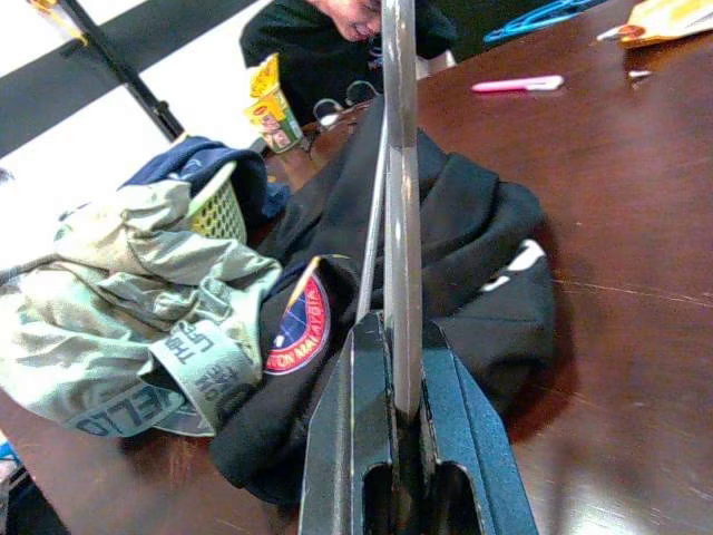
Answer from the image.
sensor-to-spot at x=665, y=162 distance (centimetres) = 26
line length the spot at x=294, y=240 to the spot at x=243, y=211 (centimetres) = 23
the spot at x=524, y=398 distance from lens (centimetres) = 19
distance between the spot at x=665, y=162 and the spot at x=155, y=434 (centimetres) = 36
